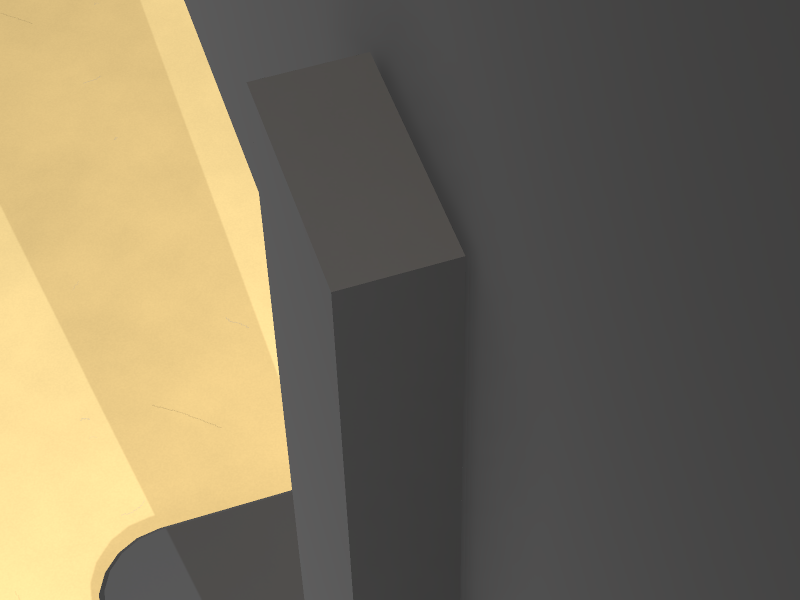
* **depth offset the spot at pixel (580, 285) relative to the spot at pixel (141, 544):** -33.8 cm
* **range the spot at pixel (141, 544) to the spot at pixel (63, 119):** 20.7 cm
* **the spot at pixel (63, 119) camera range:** 75.1 cm
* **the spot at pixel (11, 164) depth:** 73.6 cm
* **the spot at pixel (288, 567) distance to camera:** 61.1 cm
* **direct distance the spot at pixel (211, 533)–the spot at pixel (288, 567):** 2.9 cm
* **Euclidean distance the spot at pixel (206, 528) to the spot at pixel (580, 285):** 36.1 cm
